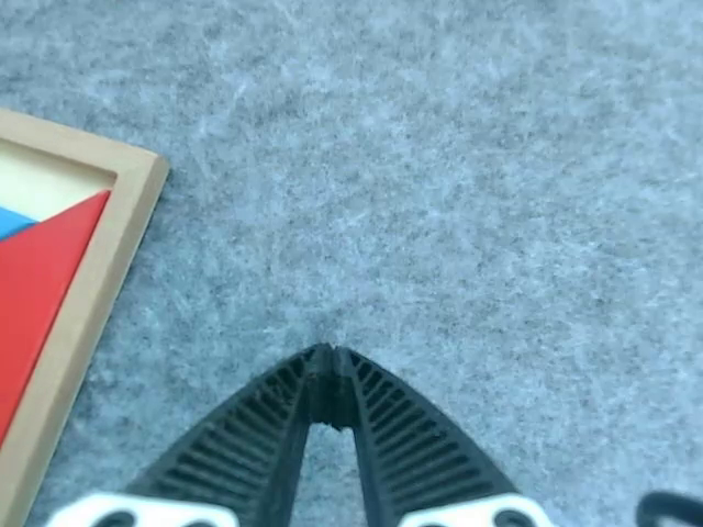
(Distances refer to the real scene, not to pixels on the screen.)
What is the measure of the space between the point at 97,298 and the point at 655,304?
154 millimetres

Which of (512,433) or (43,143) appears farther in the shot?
(43,143)

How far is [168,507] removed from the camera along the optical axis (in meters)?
0.07

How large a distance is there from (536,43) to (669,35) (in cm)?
3.8

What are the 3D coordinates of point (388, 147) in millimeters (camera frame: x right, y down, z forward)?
(7, -35, 149)

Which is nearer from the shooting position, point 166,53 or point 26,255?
point 26,255

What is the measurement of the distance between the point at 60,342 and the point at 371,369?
9.0 centimetres

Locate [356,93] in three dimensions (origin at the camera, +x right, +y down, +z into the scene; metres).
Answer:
(-0.002, -0.053, 0.154)

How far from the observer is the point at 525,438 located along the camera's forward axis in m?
0.13

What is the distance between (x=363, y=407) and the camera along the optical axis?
101mm

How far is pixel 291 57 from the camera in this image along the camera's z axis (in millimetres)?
159

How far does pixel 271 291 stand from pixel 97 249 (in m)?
0.05

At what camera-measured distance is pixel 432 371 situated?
13.5cm

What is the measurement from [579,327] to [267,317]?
0.09m

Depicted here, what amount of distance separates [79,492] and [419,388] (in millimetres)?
100

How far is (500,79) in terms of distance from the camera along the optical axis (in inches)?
5.88

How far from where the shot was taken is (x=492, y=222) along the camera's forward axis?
141mm

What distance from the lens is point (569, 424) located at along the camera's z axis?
12.8 centimetres

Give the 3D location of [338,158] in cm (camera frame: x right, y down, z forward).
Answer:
(-0.8, -3.2, 15.0)

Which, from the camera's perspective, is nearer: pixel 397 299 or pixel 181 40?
pixel 397 299

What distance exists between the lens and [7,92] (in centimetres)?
17.0
